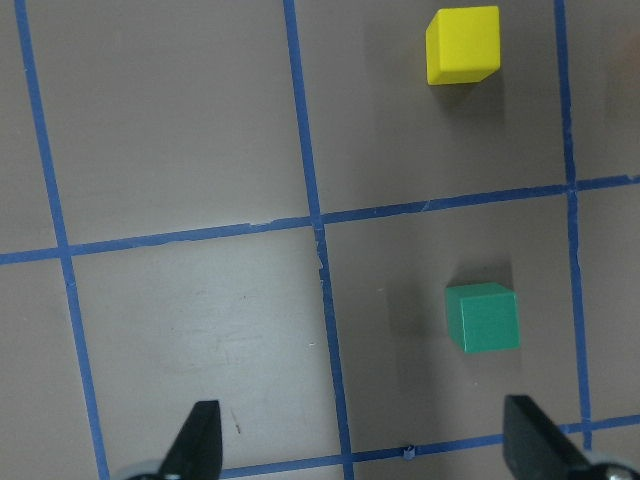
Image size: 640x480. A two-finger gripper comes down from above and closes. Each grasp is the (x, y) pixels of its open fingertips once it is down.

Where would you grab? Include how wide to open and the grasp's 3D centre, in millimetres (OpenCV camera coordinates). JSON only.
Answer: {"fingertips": [[432, 313], [522, 315]], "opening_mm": 83, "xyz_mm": [142, 67, 426]}

